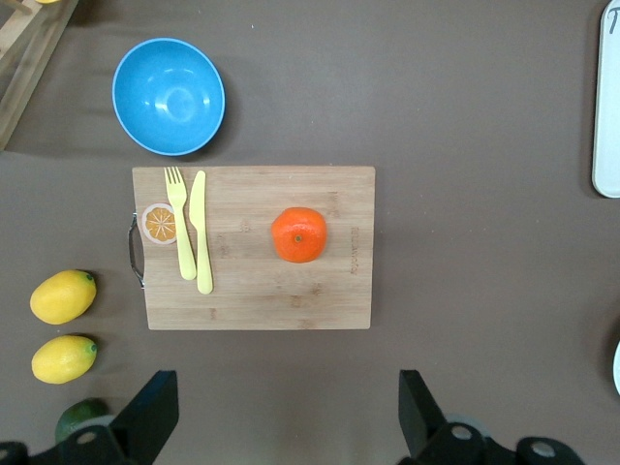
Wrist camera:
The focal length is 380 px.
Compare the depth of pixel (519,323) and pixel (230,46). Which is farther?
Pixel (519,323) is deeper.

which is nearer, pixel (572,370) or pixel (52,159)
Pixel (52,159) is in front.

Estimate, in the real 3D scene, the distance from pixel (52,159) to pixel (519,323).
Just about 71.4 cm.

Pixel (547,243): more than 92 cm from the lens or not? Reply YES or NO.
NO.

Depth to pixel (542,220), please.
The depth is 53.7 cm.

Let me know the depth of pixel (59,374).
51.4 cm, roughly.

